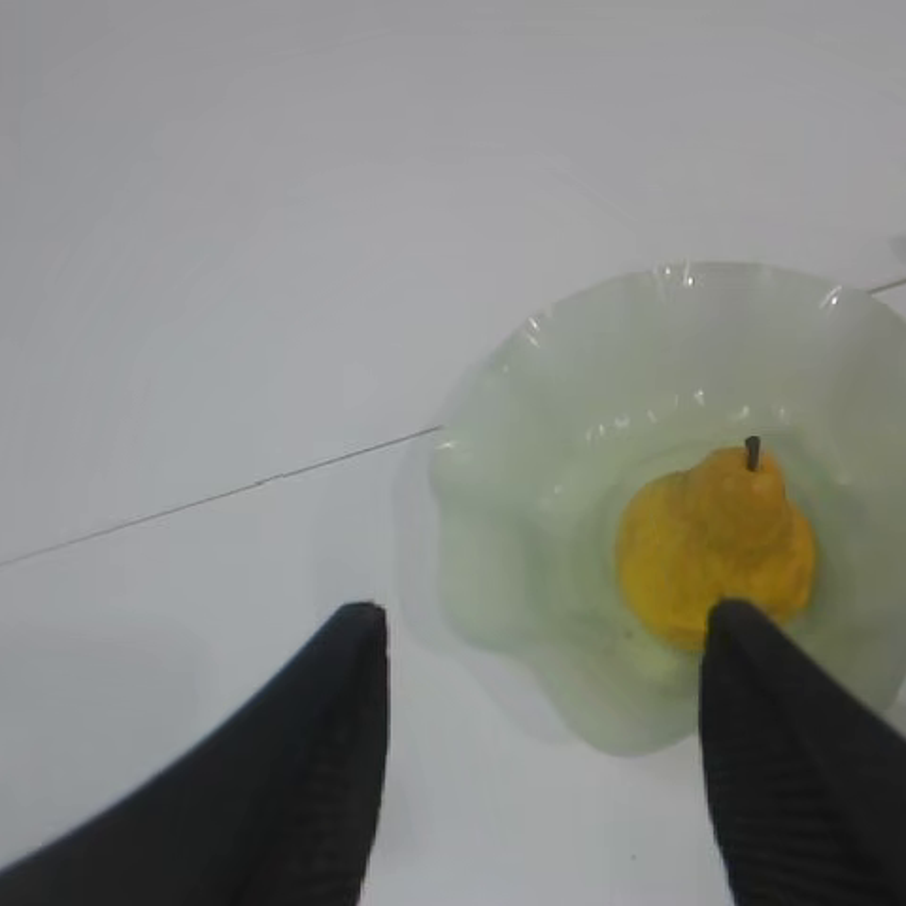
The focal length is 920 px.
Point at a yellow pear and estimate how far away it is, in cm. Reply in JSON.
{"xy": [710, 533], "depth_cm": 32.2}
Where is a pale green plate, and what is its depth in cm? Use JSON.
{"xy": [652, 369], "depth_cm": 43.0}
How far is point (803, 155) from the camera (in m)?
0.528
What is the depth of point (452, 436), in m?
0.392
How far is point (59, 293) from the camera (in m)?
0.580
